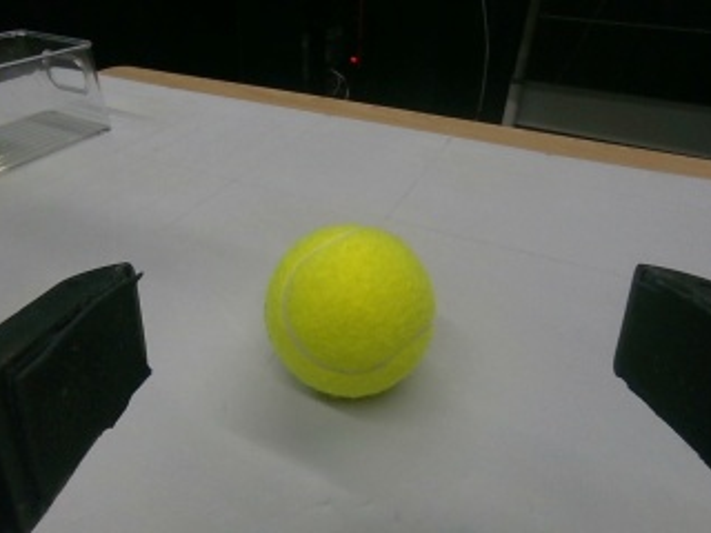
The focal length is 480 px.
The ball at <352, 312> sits 15.9 cm from the camera.
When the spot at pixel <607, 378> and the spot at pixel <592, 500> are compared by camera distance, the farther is the spot at pixel <607, 378>.
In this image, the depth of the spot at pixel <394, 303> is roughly 16.4 cm.
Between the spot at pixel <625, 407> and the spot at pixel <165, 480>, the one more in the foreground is the spot at pixel <165, 480>.
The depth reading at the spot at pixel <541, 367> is 21.7 cm.
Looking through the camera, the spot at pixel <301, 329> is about 16.4 cm away.
